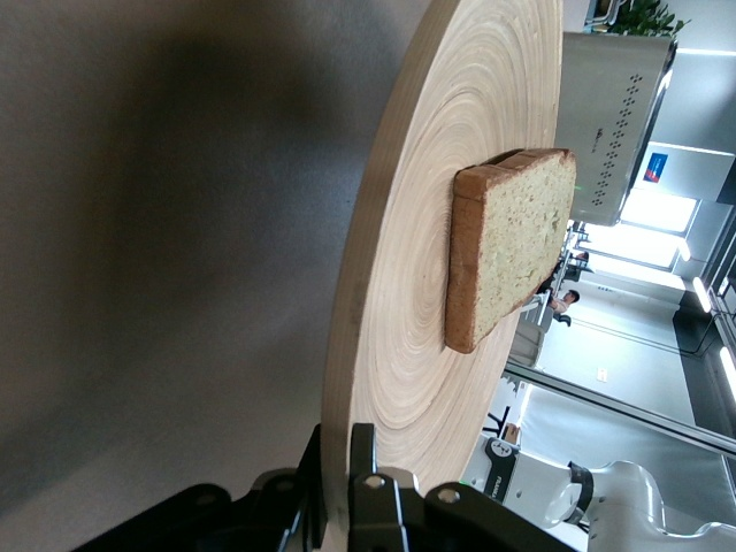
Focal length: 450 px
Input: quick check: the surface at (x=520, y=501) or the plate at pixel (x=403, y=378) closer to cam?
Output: The plate at pixel (x=403, y=378)
